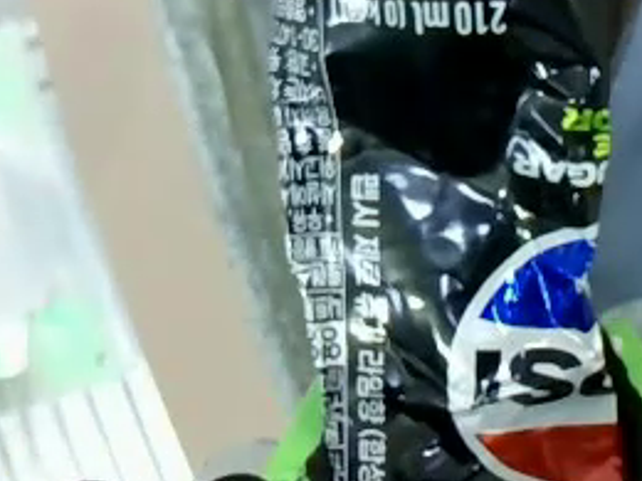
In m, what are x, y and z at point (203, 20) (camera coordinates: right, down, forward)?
(-0.044, -0.078, 0.320)

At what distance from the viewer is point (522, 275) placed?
10.7 centimetres

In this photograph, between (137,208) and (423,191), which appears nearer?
(423,191)

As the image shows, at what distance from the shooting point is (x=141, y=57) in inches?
15.50

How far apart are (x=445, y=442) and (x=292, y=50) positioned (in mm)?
52

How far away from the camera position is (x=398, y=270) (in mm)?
109

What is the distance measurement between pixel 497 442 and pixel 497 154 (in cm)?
3.7

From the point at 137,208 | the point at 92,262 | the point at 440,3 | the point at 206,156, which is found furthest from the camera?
the point at 92,262

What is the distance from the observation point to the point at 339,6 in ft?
0.33

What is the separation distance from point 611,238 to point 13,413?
42.6 cm

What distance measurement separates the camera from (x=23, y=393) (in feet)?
1.91

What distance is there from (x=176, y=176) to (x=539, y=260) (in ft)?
0.99

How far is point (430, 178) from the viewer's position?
10.4cm

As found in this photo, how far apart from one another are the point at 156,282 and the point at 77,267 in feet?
0.62

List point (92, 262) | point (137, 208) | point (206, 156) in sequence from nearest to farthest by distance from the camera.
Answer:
point (206, 156) → point (137, 208) → point (92, 262)

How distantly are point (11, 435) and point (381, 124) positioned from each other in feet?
1.86

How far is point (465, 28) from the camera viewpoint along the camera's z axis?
0.316 feet

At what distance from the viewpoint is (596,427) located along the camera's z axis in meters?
0.11

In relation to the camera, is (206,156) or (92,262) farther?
(92,262)

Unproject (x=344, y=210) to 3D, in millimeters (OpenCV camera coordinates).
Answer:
(3, -4, 109)

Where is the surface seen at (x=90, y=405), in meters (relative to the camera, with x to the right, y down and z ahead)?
(-0.153, 0.110, 0.580)

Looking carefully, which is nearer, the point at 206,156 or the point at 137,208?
the point at 206,156

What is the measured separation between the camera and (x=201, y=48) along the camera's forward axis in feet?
1.02
